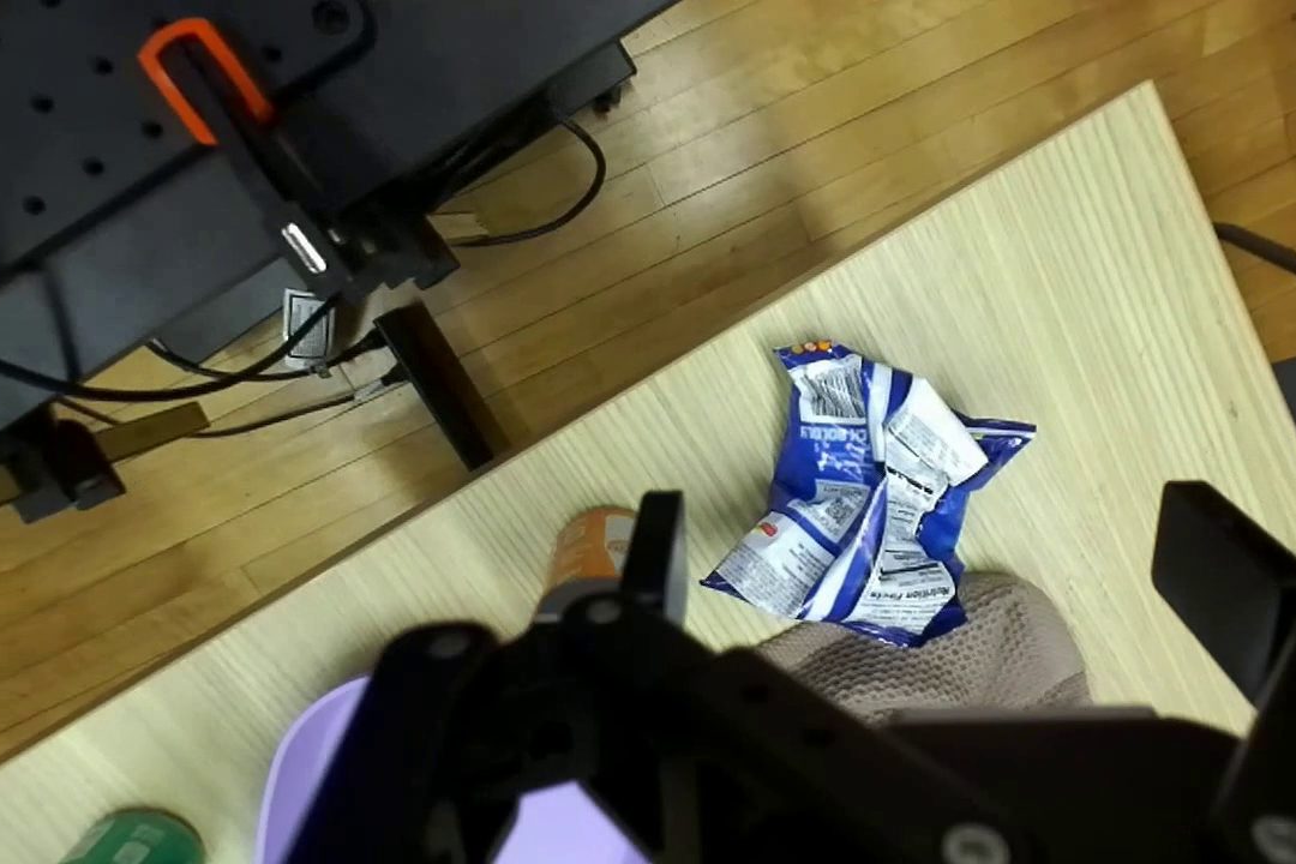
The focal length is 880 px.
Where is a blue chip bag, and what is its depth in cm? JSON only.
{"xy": [847, 562], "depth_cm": 37.4}
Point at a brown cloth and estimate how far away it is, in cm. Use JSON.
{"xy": [1002, 664], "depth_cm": 45.1}
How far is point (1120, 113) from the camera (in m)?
0.422
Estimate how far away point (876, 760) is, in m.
0.078
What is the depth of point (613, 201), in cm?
108.7
